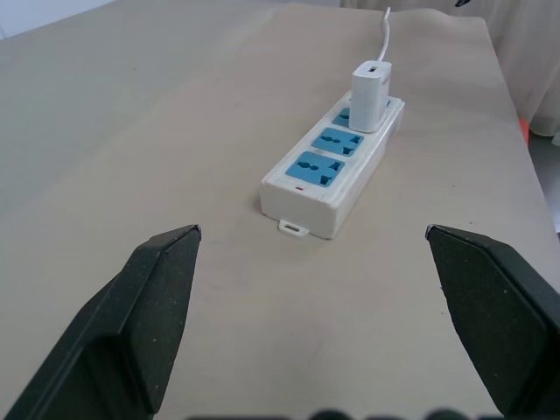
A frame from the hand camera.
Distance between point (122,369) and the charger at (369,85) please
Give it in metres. 0.244 metres
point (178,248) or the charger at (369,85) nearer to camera point (178,248)
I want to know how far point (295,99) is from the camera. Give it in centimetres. 39.7 centimetres
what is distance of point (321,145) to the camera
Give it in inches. 10.4 inches
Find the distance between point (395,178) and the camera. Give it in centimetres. 28.8 centimetres
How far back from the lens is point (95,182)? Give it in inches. 11.5 inches
